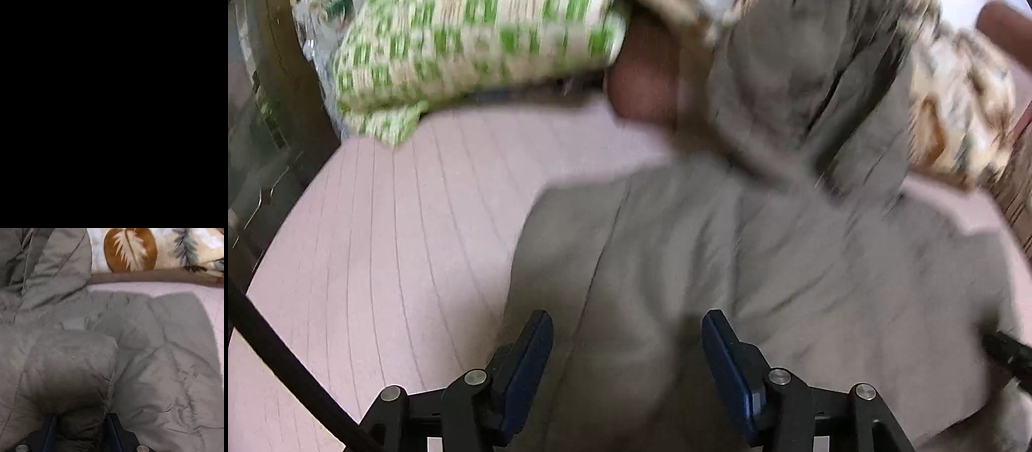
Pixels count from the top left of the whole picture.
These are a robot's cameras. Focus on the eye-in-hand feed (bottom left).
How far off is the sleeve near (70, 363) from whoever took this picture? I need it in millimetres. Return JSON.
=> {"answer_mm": 115}
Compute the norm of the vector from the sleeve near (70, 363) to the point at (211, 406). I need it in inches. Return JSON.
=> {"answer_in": 4}
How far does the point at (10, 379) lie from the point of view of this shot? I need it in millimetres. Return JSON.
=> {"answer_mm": 115}
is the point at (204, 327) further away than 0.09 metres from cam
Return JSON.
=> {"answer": true}
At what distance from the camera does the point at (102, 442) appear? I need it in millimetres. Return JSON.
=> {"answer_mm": 100}
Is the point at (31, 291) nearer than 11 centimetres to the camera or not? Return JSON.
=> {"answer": false}
